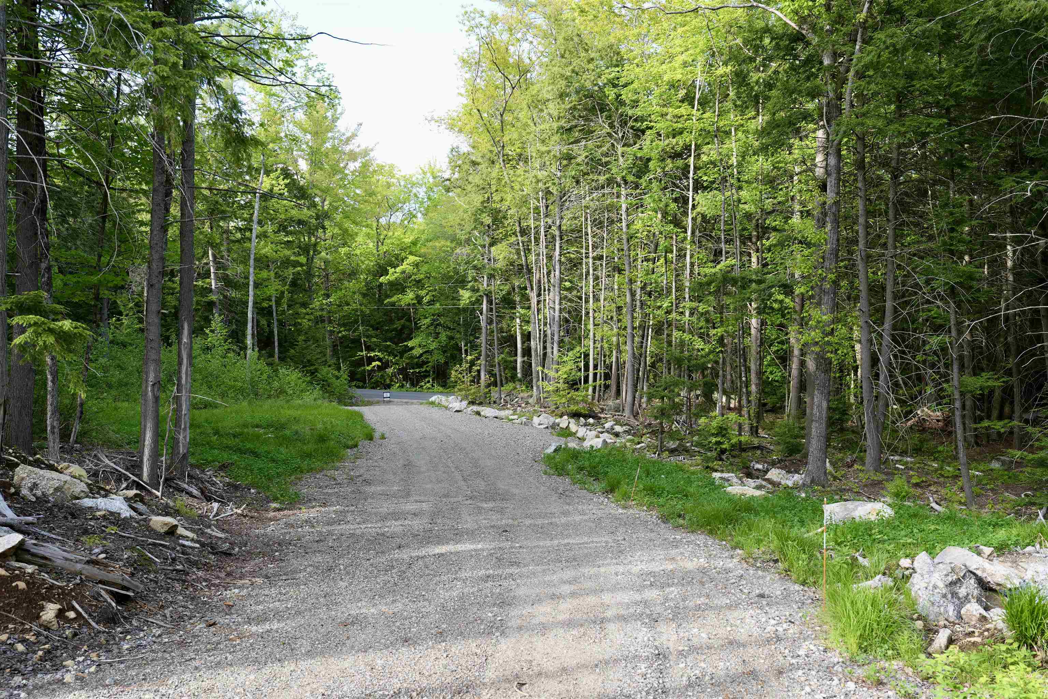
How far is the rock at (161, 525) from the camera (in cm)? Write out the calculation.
Edge pixels: (148, 524), (178, 525)
True size ≈ 24.2 cm
Size in pixels = √((178 - 148)² + (525 - 524)²) = 30 px
Focal length ≈ 900 px
Distance = focal length · true size / size in pixels = 900 · 24.2 / 30 = 726.0 cm
